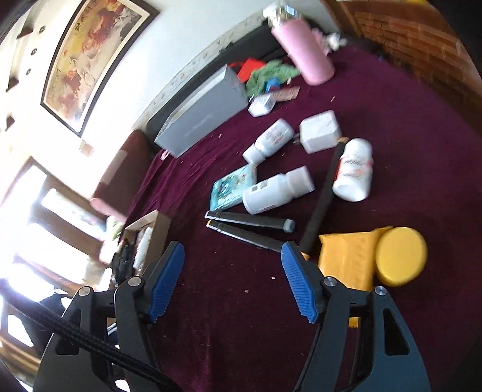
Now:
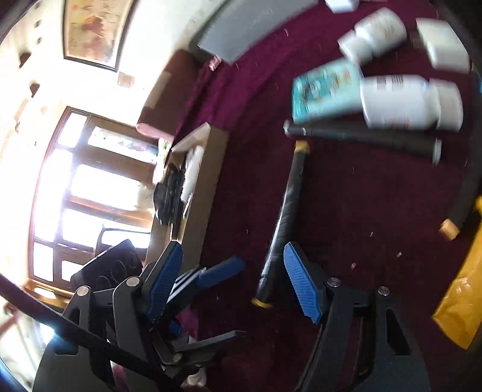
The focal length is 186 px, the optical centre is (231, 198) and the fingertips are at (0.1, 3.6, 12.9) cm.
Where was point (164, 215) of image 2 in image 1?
[119, 280]
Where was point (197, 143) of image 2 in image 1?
[147, 225]
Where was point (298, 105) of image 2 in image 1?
[214, 201]
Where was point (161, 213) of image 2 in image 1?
[117, 278]
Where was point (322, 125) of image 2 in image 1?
[226, 213]
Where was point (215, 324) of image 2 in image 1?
[165, 355]
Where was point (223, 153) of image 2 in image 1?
[166, 233]
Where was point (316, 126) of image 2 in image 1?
[222, 213]
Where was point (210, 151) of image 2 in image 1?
[157, 231]
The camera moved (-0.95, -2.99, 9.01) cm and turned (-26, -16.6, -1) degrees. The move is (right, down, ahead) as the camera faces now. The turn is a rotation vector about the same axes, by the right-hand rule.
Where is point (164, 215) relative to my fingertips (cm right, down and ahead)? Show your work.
Same point in image 1: (119, 280)
Lens distortion: too large to triangulate
Depth ≈ 33.8 cm
Right of the camera ≈ -12.9 cm
Down from the camera ≈ 3.3 cm
From the fingertips = (right, down, depth) - fingertips = (-12.9, 3.3, 33.8) - (0.1, 3.6, 12.9) = (-13.0, -0.3, 20.9) cm
Between the fingers? no
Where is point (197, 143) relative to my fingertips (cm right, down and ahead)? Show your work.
Same point in image 1: (147, 225)
Lens distortion: small
Corrected for the turn = (147, 225) rotated by (26, 16.6, 1) degrees = (205, 138)
Disparity in x = 205 - 197 = 8 px, too small to triangulate
Depth ≈ 32.3 cm
Right of the camera ≈ -6.1 cm
Down from the camera ≈ -9.9 cm
From the fingertips = (right, down, depth) - fingertips = (-6.1, -9.9, 32.3) - (0.1, 3.6, 12.9) = (-6.2, -13.5, 19.4) cm
Between the fingers? no
